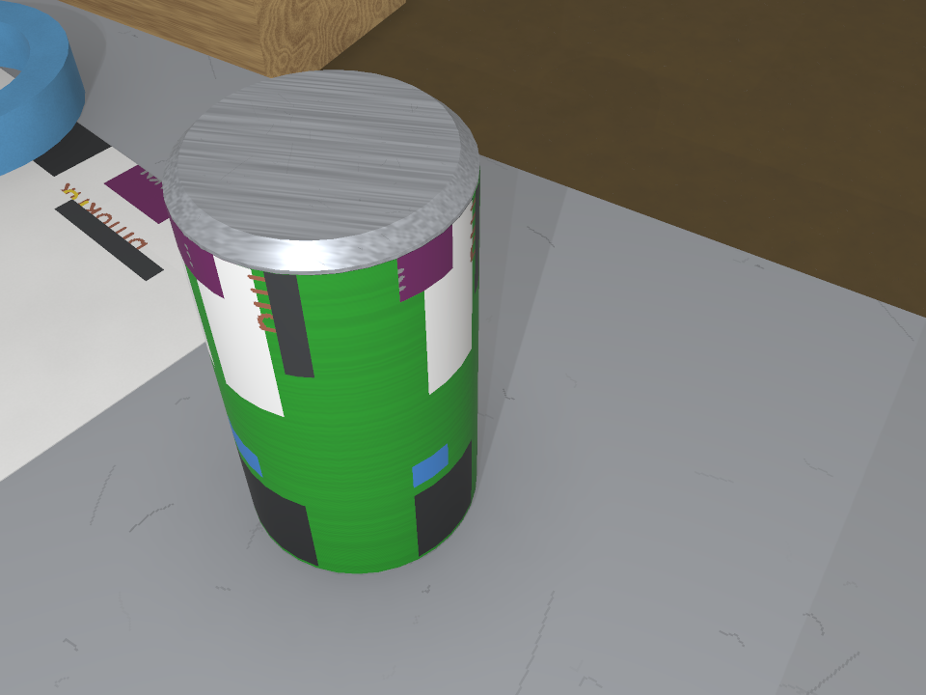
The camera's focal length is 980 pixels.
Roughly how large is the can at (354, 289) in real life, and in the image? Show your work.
True size ~ 13.1 cm
Endpoints: (291, 73), (431, 551)
Size in pixels = sqrt((431 - 291)**2 + (551 - 73)**2) = 498 px
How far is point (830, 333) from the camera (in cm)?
33.2
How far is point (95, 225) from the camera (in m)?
0.371
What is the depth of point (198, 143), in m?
0.203
